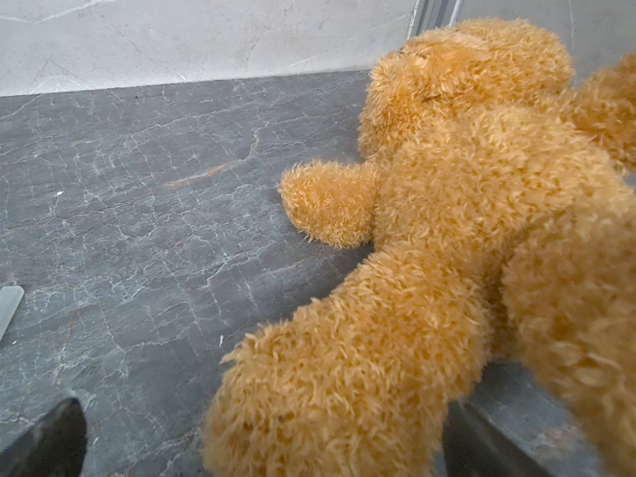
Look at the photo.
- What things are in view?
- Plush toy, grey veined surface, gripper tips, pale object at left edge
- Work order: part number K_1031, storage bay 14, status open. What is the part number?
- K_1031
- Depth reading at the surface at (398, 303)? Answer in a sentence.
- In this image, the depth of the surface at (398, 303) is roughly 0.147 m.
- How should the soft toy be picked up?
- Grip it gently but firmly around a limb or the body, since it is soft and squashes easily.
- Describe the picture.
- A fluffy golden-brown teddy bear lies on a dark grey, marble-like surface, with dark gripper tips at the bottom edge.
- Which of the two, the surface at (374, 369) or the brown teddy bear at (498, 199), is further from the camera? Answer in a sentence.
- Of the pair the surface at (374, 369) and the brown teddy bear at (498, 199), the one farther out is the brown teddy bear at (498, 199).
